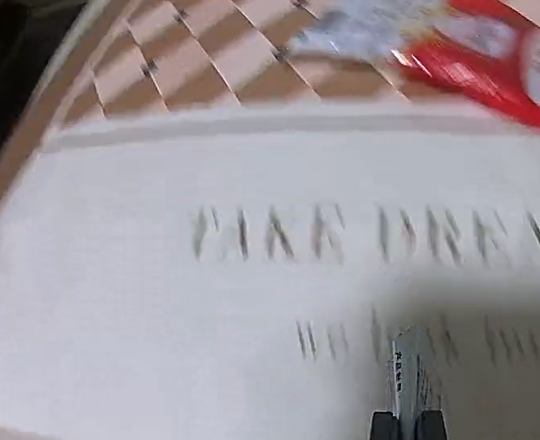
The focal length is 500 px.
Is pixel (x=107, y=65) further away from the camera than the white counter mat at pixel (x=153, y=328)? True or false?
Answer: true
